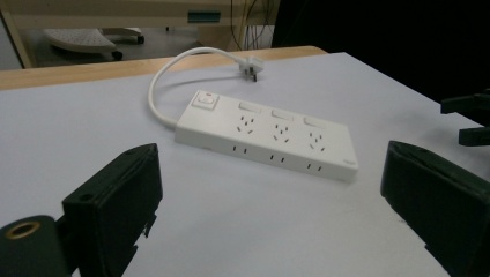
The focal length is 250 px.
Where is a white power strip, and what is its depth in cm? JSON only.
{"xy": [247, 129], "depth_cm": 29.8}
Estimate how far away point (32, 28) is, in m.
1.111
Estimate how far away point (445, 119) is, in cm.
47.4
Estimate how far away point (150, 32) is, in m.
2.181
